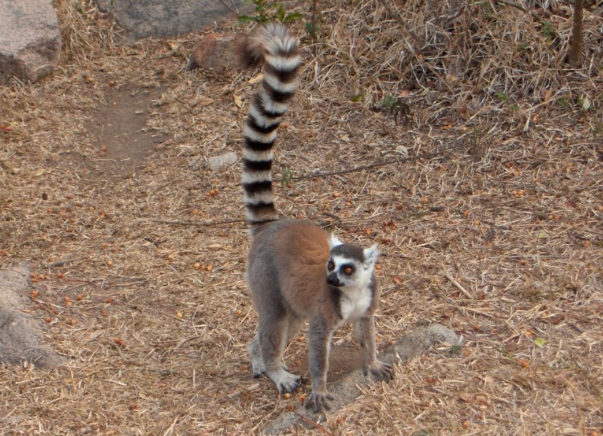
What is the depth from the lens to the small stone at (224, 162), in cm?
1277.3
